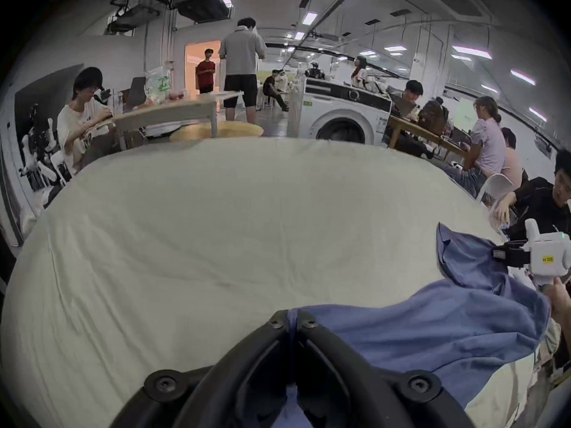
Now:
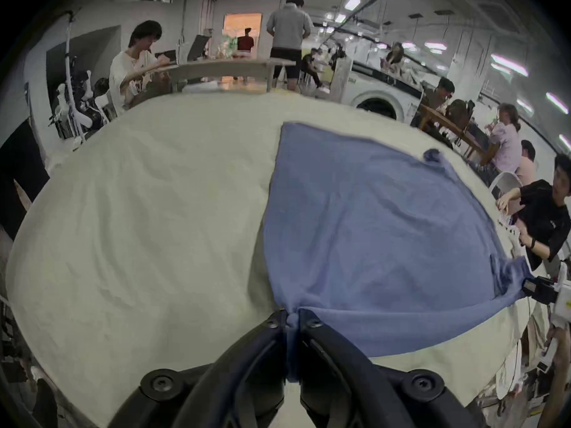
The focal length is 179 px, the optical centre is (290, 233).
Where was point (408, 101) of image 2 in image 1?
[375, 116]
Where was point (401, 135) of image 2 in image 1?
[375, 171]
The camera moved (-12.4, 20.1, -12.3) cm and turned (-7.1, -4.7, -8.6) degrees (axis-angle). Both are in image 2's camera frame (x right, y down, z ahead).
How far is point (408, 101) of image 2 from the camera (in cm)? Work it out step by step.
In image 1: (375, 116)
Lens distortion: too large to triangulate
Depth: about 86.5 cm
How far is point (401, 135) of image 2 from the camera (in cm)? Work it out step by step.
In image 1: (375, 171)
Lens distortion: too large to triangulate
Depth: about 60.0 cm
